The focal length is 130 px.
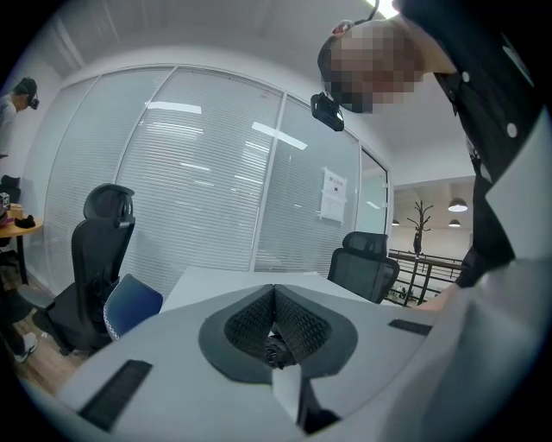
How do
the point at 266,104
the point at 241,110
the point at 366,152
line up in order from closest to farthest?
1. the point at 241,110
2. the point at 266,104
3. the point at 366,152

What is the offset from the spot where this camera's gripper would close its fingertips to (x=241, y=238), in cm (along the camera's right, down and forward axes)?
(-23.0, 6.8, 76.8)

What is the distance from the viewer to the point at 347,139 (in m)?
1.276

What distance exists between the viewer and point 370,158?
5.001ft

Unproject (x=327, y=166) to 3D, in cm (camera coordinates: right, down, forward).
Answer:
(51.0, -52.9, 114.4)

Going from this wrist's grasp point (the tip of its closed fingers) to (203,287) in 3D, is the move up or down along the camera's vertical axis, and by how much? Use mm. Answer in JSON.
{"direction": "down", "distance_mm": 272}

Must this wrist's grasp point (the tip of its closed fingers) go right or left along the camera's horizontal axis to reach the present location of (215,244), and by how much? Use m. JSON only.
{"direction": "left", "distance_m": 0.400}

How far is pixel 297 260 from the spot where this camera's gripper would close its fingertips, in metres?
0.990

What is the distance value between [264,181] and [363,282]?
0.975 m

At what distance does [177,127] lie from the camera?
0.671 m

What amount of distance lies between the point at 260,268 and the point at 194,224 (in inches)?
21.79

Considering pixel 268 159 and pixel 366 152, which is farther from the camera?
pixel 366 152

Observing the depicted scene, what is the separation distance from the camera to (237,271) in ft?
2.813

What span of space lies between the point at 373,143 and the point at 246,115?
1879 mm

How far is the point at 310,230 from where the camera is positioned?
1.084 metres

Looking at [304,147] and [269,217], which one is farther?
[304,147]

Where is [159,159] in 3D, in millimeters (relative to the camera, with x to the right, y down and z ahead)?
(-762, -411, 647)

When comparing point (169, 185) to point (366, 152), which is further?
point (366, 152)

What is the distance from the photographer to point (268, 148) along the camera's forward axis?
92.5cm

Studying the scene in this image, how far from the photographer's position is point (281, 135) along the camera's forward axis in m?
0.961

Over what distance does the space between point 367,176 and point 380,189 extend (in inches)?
17.40

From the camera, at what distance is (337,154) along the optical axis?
1203 mm

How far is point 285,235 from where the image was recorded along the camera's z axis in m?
0.991

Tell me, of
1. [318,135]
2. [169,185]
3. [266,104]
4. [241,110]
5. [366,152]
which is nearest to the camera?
[169,185]

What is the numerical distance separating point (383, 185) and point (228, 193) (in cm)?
225.6

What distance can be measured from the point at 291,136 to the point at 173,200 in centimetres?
103.1

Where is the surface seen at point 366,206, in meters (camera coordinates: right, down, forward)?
(1.171, -0.184, 1.452)
